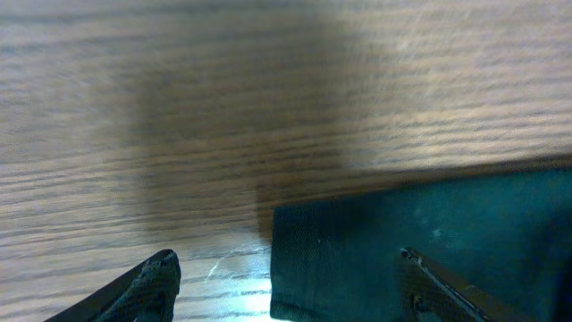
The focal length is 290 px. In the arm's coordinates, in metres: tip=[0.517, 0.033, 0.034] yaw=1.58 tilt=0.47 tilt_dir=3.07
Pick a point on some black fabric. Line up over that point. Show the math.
Black fabric: at (485, 223)
Spot straight below the gripper: (282, 235)
Error right in the image: about 0.097 m
Error up in the image: about 0.006 m
Image right, in the arm's axes = (cos(yaw), sin(yaw)) = (cos(1.58), sin(1.58)) = (-0.009, 1.000)
Image up, in the arm's axes = (-sin(yaw), cos(yaw)) = (-1.000, -0.009)
Move = error right * image right + error up * image up = 0.097 * (-0.009, 1.000) + 0.006 * (-1.000, -0.009) = (-0.007, 0.097) m
New position = tip + move = (0.517, 0.033) + (-0.007, 0.097) = (0.510, 0.130) m
Length of the move = sqrt((-0.007)^2 + 0.097^2) = 0.097 m
Lined up to begin with (within 0.02 m)? 0.097 >= 0.02, so no
